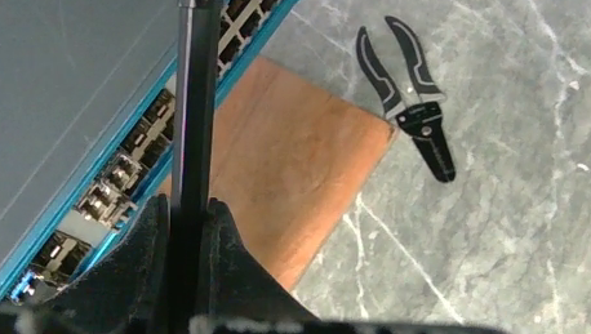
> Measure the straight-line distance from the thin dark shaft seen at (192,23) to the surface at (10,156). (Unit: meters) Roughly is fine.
0.14 m.
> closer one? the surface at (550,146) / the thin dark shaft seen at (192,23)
The thin dark shaft seen at (192,23).
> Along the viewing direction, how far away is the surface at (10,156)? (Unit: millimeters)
208 mm.
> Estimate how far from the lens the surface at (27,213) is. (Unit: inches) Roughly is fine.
8 in.
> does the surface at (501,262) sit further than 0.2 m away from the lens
Yep.
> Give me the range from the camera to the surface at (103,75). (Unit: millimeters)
209 mm.
